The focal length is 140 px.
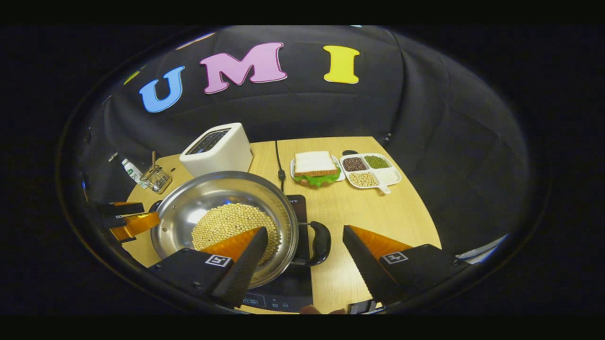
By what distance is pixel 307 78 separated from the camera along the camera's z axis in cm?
39.5

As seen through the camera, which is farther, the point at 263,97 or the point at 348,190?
the point at 263,97

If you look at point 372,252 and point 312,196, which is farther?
point 312,196

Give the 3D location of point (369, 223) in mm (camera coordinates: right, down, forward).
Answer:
(135, 97, 255)

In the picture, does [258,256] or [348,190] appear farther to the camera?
[348,190]

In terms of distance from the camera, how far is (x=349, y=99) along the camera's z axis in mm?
478

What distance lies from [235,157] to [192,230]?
0.219 m

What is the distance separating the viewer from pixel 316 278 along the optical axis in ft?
0.602

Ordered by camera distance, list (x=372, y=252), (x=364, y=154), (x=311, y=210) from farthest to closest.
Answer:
(x=364, y=154) > (x=311, y=210) > (x=372, y=252)

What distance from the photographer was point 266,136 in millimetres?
614

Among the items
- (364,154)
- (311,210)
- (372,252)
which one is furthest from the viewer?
(364,154)

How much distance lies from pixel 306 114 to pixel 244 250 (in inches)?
23.32

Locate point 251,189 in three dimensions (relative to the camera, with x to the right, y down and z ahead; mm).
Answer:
(-75, 13, 201)

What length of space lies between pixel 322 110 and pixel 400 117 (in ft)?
1.408

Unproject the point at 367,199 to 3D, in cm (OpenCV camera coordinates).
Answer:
(14.7, 4.6, 30.0)

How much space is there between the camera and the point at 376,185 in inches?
12.53

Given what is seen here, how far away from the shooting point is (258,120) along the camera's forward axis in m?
0.538

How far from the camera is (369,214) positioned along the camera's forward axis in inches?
10.64

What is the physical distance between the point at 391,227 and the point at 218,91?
0.757m

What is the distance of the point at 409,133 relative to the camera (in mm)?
517

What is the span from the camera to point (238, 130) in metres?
0.311

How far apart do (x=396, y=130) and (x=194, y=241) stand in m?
0.907

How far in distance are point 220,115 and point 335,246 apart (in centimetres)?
67.9
